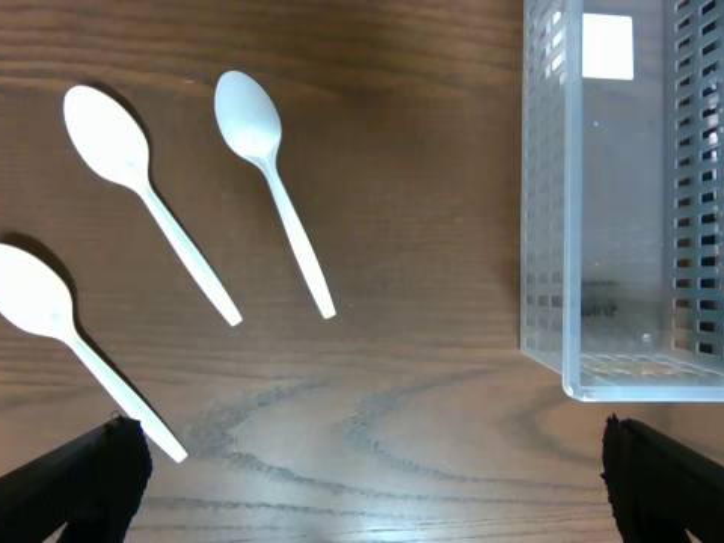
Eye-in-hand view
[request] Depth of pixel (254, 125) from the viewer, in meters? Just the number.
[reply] 0.307
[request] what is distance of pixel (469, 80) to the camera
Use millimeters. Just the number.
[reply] 325
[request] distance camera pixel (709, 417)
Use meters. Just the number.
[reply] 0.333
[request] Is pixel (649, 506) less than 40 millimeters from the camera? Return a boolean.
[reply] False
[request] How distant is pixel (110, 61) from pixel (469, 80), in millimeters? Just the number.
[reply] 229
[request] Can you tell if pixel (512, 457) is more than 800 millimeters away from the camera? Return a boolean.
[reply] False
